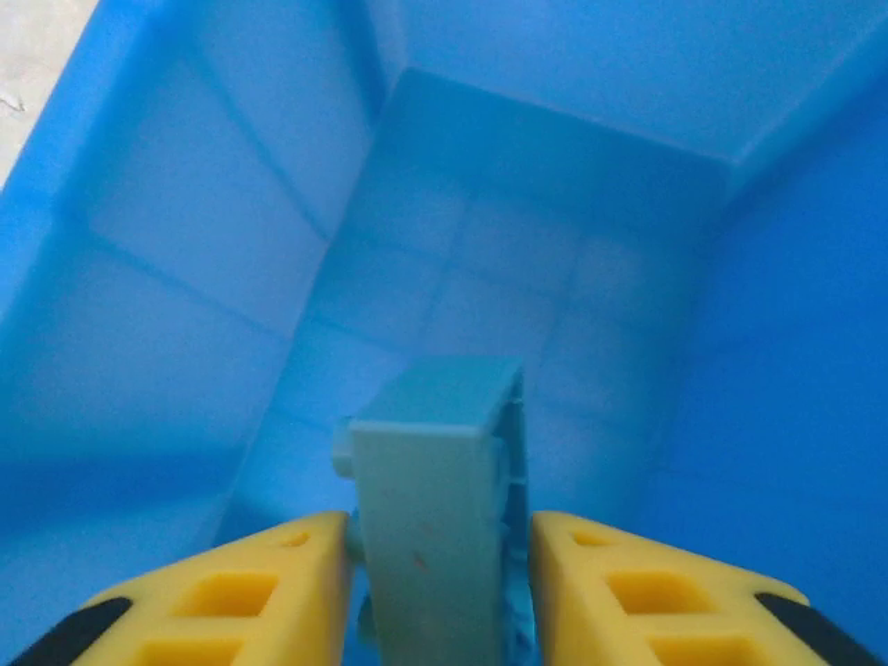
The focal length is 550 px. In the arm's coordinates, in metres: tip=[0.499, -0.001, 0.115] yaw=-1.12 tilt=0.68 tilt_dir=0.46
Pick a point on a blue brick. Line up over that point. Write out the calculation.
Blue brick: pixel (437, 444)
Where the gripper would land: (440, 540)
Offset right in the image ≈ -0.001 m
Offset up in the image ≈ 0.015 m
Image right, in the arm's axes = (cos(yaw), sin(yaw)) = (cos(-1.12), sin(-1.12)) = (0.436, -0.900)
Image up, in the arm's axes = (-sin(yaw), cos(yaw)) = (0.900, 0.436)
Move = offset right × image right + offset up × image up = -0.001 × (0.436, -0.900) + 0.015 × (0.900, 0.436) = (0.013, 0.007) m
Target = tip + move = (0.499, -0.001) + (0.013, 0.007) = (0.512, 0.006) m
Distance to move = √(0.013² + 0.007²) = 0.015 m
Lined up already (within 0.02 m)? 0.015 < 0.02, so yes
